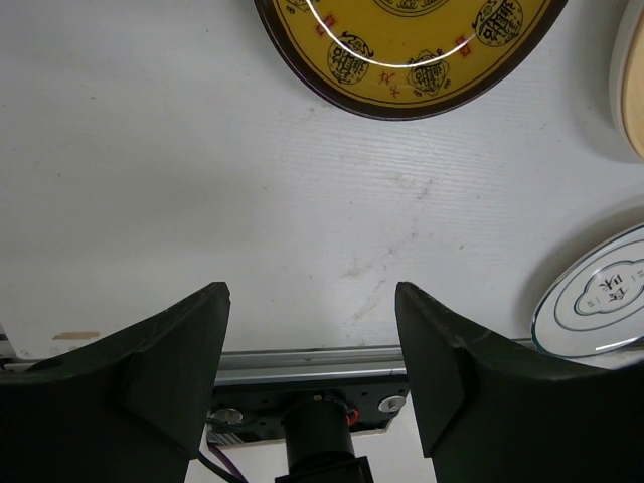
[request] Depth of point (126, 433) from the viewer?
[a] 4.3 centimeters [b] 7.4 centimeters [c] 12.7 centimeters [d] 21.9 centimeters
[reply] b
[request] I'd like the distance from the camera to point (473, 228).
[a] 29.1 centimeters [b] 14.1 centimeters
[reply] a
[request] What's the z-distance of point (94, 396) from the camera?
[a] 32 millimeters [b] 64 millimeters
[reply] b
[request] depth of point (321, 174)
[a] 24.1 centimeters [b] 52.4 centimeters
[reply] a
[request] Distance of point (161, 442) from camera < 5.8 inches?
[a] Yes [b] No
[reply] a
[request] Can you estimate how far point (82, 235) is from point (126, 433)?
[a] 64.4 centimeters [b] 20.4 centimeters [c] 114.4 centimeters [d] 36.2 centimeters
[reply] b
